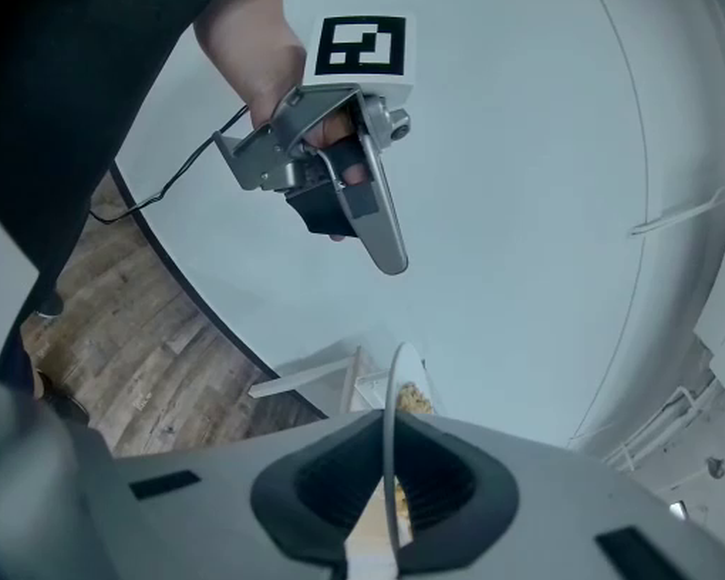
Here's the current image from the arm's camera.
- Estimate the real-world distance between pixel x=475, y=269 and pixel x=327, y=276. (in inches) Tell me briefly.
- A string stretched from pixel x=475, y=269 to pixel x=327, y=276 would measure 21.4 inches.
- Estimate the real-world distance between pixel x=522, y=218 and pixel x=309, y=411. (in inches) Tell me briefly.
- A string stretched from pixel x=522, y=218 to pixel x=309, y=411 would measure 60.1 inches.
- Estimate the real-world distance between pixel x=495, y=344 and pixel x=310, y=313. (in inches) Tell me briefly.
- A string stretched from pixel x=495, y=344 to pixel x=310, y=313 would measure 33.2 inches.
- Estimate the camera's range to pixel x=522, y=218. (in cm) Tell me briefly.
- The range from the camera to pixel x=522, y=218 is 60.5 centimeters.
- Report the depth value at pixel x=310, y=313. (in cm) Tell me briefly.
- Relative to the camera, pixel x=310, y=313 sits at a depth of 88.9 centimeters.
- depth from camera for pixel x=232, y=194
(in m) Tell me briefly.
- The z-distance from the camera to pixel x=232, y=194 is 0.691 meters.
